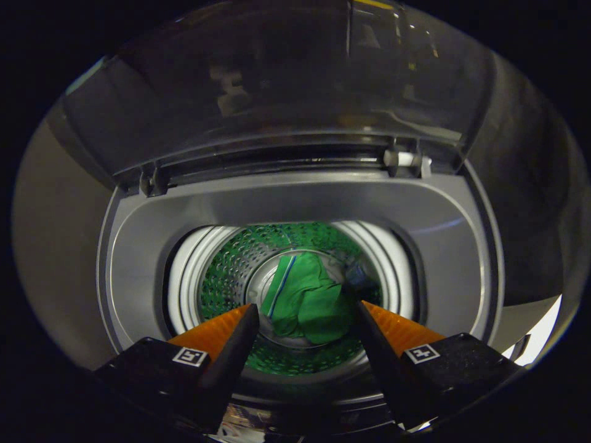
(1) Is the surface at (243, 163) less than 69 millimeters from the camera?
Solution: No
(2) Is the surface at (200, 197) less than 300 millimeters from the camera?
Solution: Yes
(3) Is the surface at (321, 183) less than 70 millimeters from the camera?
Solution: No
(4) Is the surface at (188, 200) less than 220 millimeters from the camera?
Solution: Yes
